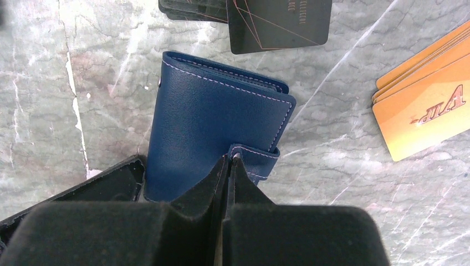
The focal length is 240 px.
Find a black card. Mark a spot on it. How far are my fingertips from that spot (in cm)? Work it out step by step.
Where the fingertips would meet: pixel (230, 162), depth: about 14.9 cm
Black card: pixel (271, 24), depth: about 12.4 cm
Forward = object depth - fingertip depth = 12.4 - 14.9 = -2.5 cm
Right of the fingertips: about 2.3 cm
Down from the fingertips: about -7.4 cm
Straight-line distance = sqrt(forward^2 + right^2 + down^2) = sqrt((-2.5)^2 + 2.3^2 + (-7.4)^2) = 8.1 cm
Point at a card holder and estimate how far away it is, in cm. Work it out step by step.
Location: (224, 106)
Edge pixels: (152, 124), (277, 143)
Apparent size = sqrt((277 - 152)^2 + (143 - 124)^2) = 126 px
True size: about 7.7 cm
Distance from the camera = focal length * true size / apparent size = 240 * 7.7 / 126 = 14.7 cm
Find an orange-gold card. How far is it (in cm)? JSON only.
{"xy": [422, 114], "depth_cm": 15.3}
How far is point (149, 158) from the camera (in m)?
0.159
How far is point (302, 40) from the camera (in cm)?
13.0
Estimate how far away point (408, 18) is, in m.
0.128
